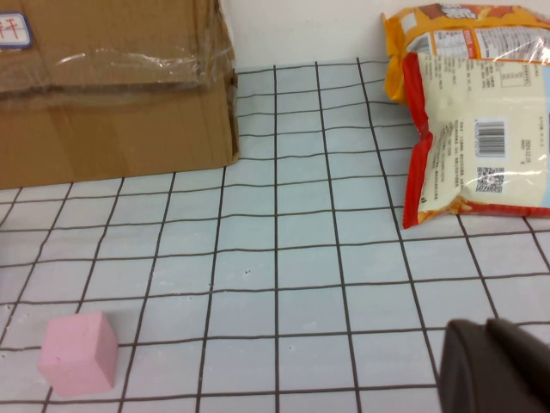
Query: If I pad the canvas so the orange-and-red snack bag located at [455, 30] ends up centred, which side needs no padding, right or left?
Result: Left
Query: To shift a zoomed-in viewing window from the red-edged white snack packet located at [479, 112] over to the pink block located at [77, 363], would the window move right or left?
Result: Left
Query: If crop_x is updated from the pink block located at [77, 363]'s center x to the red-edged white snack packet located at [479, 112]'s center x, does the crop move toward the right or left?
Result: Right
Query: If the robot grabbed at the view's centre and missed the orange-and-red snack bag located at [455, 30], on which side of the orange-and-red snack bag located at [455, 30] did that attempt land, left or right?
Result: Left
